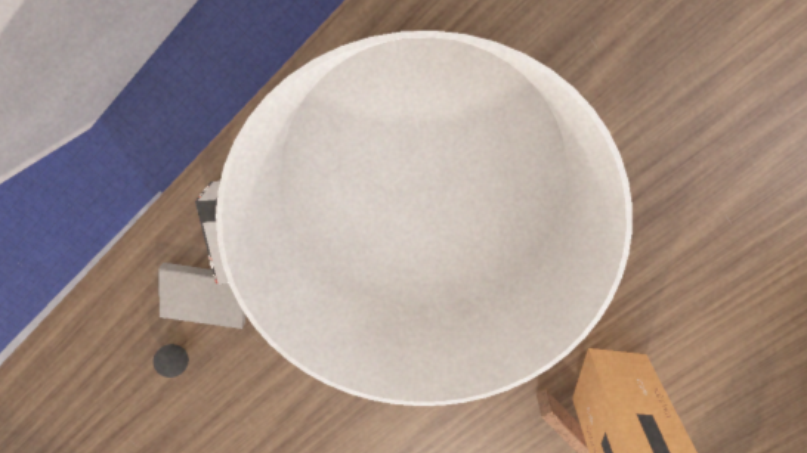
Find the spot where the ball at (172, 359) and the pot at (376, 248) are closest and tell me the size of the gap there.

12.4 cm

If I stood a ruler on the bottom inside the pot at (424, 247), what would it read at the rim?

8.9 cm

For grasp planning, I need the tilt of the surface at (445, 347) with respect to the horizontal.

81°

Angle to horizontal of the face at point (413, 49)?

0°

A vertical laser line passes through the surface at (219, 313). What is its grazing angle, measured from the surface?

90°

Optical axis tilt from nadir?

25°

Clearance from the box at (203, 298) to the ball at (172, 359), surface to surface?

2.4 cm

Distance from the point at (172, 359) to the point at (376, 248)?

17.6 cm

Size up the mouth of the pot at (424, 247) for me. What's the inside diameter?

21.5 cm

